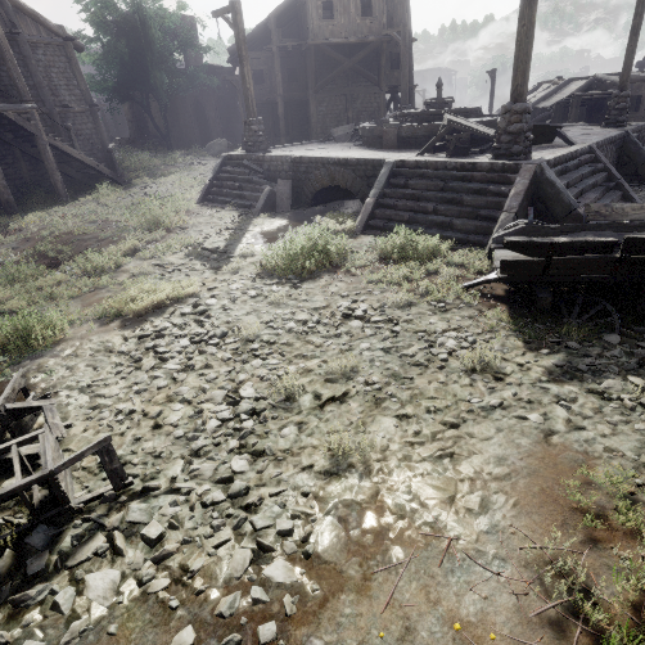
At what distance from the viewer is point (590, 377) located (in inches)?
180

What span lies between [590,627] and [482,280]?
5229 mm

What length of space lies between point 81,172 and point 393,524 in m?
24.0

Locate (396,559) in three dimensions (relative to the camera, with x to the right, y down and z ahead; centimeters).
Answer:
(55, 174, 299)

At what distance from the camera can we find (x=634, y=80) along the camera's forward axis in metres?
23.5

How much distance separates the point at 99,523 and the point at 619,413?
16.4 ft

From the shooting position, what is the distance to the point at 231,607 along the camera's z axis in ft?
9.24

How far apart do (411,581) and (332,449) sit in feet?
4.53

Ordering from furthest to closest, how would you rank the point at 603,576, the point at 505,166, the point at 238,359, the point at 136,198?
1. the point at 136,198
2. the point at 505,166
3. the point at 238,359
4. the point at 603,576

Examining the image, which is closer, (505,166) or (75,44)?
(505,166)

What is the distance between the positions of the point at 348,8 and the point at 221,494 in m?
29.8

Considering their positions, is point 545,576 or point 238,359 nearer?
point 545,576

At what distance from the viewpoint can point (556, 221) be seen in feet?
28.4

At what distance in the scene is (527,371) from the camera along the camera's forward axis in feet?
15.8

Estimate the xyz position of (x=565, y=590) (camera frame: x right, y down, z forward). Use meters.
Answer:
(1.64, 1.80, 2.67)

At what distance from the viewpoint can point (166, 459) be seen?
415cm

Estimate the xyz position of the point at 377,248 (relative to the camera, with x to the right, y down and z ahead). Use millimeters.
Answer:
(1199, -1602, 8858)

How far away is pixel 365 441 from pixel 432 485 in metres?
0.70

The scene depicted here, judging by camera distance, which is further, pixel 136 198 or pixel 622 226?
pixel 136 198

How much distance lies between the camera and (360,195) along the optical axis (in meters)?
12.2

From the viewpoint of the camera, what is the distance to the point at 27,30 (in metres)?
19.3

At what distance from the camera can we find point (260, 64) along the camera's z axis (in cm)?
2991

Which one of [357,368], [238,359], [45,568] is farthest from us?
[238,359]
